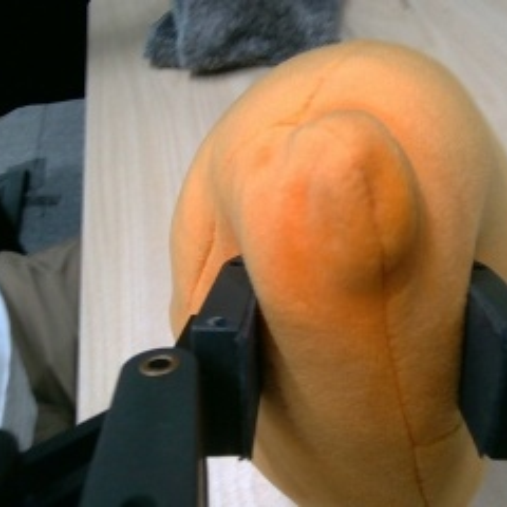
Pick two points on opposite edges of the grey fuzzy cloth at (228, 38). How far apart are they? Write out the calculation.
True size ≈ 14.6 cm
Opposite edges: (148, 38), (339, 38)
Size in pixels = 339 - 148 = 191 px
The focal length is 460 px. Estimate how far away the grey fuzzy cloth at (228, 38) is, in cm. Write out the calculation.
Distance from the camera = focal length * true size / size in pixels = 460 * 14.6 / 191 = 35.2 cm
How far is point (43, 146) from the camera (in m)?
1.476
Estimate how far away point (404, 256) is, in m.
0.073
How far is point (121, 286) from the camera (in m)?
0.236
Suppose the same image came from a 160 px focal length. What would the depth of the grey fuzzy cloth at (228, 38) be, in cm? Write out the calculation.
Distance from the camera = focal length * true size / size in pixels = 160 * 14.6 / 191 = 12.2 cm
